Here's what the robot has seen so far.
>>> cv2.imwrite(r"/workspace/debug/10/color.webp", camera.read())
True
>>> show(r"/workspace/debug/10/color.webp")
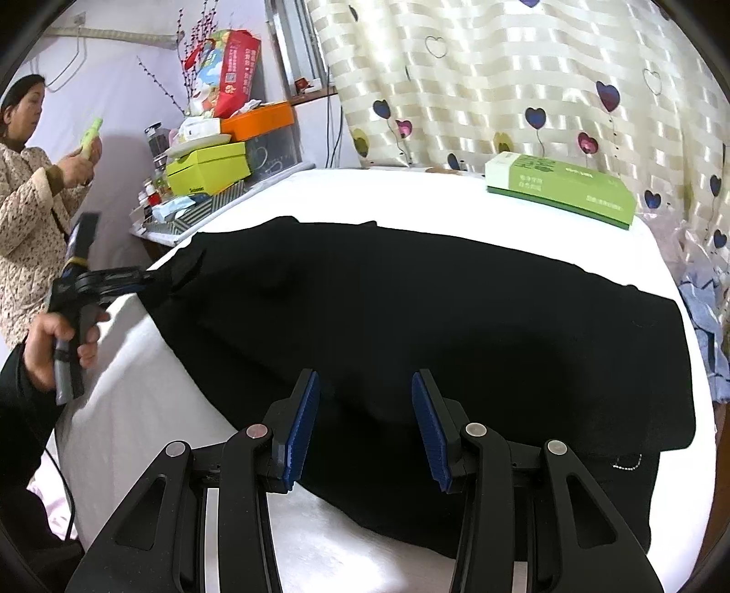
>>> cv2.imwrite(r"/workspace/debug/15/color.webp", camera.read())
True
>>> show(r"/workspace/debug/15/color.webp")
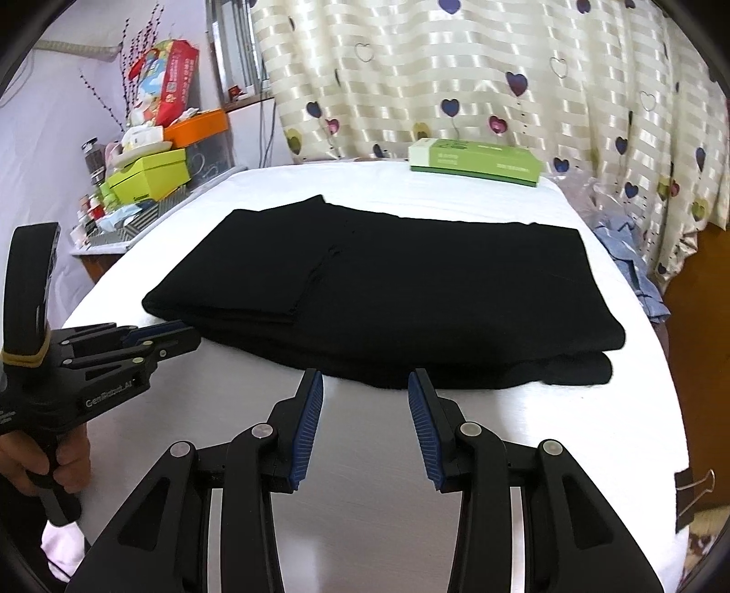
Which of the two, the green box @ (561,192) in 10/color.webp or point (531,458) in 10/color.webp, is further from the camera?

The green box @ (561,192) in 10/color.webp

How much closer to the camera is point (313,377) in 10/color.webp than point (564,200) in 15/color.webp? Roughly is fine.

10 inches

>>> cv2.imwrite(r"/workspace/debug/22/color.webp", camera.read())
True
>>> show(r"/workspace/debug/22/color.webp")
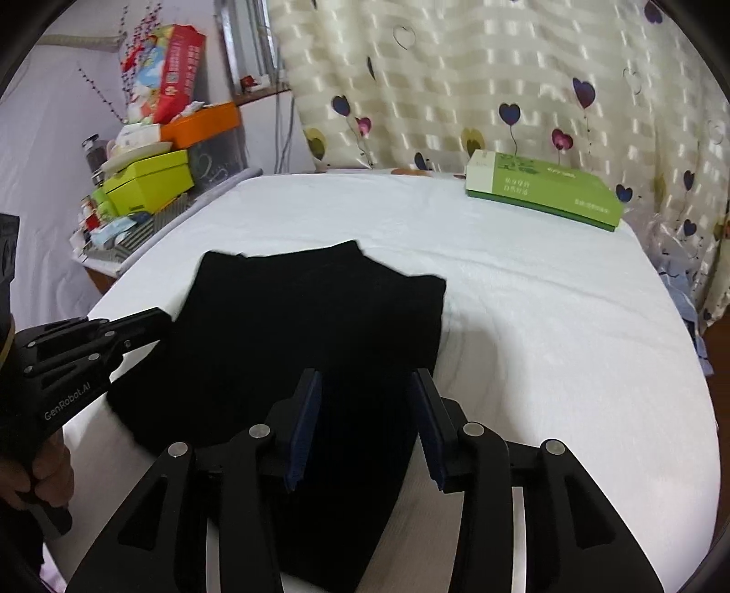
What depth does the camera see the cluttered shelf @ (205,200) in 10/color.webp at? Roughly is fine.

22 inches

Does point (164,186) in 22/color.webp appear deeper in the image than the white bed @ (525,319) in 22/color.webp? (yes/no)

Yes

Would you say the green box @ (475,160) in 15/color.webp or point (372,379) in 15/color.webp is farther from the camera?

The green box @ (475,160) in 15/color.webp

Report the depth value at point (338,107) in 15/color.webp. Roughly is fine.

22 inches

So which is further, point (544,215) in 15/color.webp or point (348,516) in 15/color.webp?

Point (544,215) in 15/color.webp

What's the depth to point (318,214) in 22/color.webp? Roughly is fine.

14 inches

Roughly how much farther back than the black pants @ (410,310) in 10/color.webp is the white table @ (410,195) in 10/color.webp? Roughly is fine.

8 inches

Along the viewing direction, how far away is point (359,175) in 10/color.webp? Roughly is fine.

20 inches

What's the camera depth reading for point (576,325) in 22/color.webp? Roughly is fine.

7 inches

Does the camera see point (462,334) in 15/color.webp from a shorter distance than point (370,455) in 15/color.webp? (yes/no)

No

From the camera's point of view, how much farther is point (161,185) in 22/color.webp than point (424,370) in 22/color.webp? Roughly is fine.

14 inches

